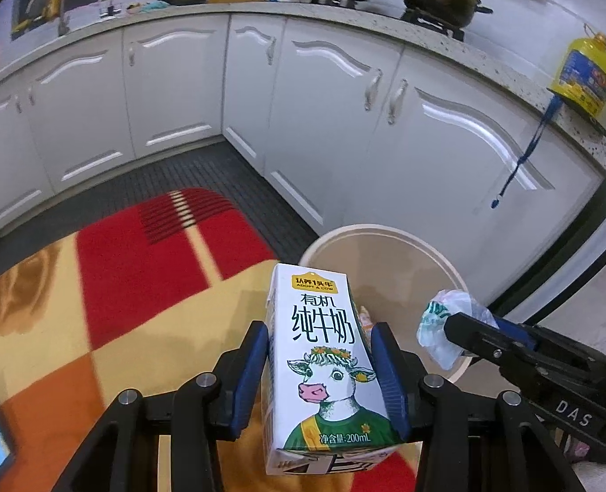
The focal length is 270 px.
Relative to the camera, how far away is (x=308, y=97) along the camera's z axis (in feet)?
2.309

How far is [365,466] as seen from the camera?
0.084 meters

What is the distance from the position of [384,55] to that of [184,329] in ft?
1.978

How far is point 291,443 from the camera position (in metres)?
0.070

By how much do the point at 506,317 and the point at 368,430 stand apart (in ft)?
1.594

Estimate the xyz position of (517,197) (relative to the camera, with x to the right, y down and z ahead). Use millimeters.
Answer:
(368, -91, 360)

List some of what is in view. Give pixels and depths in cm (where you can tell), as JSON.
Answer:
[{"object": "white milk carton", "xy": [325, 368], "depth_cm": 9.9}, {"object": "yellow oil bottle", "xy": [584, 76]}]

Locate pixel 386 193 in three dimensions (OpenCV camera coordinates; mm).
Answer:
(196, -127, 620)

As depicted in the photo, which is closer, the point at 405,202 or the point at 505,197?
the point at 505,197

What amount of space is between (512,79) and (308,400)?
1.584ft

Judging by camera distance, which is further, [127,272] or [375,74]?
[375,74]

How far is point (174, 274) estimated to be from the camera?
0.744 ft

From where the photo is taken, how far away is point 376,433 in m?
0.076

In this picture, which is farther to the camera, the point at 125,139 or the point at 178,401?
the point at 125,139

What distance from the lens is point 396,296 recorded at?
48.5 cm

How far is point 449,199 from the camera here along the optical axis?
19.10 inches

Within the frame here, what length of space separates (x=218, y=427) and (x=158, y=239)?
23.2 centimetres

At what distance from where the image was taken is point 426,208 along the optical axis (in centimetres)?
54.1
